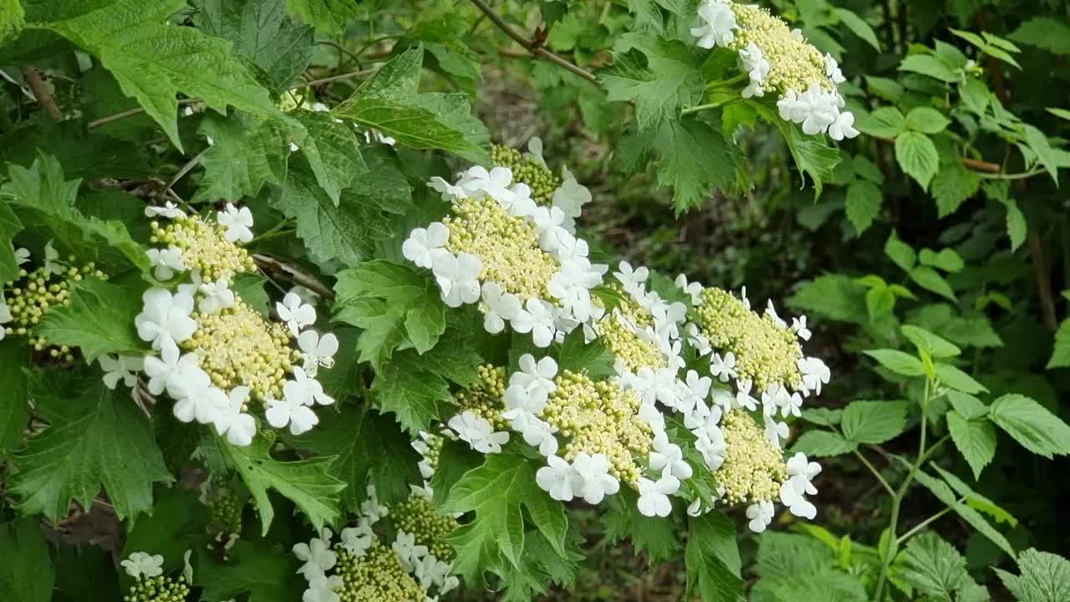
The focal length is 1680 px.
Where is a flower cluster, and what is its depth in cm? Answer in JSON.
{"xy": [222, 335], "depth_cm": 71.0}
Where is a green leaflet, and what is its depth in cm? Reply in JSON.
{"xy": [91, 458], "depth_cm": 73.1}
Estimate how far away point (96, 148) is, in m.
0.833
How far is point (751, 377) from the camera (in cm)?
92.0
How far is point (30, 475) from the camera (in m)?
0.723
